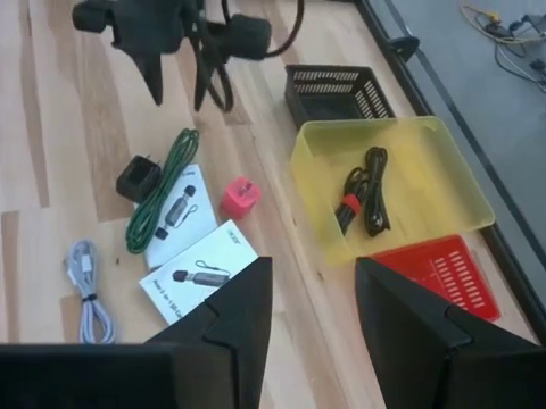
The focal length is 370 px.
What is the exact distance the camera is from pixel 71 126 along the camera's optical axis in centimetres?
44.6

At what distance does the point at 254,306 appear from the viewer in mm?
74

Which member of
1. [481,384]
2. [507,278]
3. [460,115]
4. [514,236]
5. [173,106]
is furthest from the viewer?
[460,115]

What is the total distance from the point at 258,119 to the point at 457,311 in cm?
49.7

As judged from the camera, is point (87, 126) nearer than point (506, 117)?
Yes

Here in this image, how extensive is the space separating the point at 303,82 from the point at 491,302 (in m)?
0.399

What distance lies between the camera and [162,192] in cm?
41.2

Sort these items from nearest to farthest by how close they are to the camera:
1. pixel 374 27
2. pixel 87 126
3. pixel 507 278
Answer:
pixel 87 126, pixel 507 278, pixel 374 27

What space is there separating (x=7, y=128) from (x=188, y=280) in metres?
0.272

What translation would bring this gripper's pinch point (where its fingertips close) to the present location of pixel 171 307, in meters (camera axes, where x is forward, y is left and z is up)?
(0.256, 0.113, -0.082)

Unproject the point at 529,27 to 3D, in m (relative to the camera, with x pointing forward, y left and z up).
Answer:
(2.979, -2.107, 1.453)

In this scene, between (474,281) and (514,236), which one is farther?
(514,236)

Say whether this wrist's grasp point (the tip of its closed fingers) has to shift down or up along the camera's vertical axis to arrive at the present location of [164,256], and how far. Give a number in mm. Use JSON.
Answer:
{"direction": "down", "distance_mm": 35}

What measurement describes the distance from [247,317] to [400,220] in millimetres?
506

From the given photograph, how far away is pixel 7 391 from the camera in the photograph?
0.122 ft

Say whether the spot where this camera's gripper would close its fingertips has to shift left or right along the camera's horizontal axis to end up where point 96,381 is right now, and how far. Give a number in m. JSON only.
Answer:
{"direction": "left", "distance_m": 0.030}

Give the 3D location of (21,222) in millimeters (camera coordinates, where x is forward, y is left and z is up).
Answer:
(381, 258, -18)

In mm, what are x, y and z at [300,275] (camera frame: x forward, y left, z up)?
(450, -34, -86)

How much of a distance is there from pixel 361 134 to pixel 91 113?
1.186 feet

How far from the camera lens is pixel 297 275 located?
44.9cm

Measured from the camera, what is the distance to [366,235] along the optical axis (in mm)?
504

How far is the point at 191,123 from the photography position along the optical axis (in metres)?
0.503

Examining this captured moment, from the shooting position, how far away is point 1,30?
477 mm

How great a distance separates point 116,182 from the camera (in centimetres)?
38.9

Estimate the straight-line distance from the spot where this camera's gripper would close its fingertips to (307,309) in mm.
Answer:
342

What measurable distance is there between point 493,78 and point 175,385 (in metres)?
3.129

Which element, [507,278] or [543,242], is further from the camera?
[543,242]
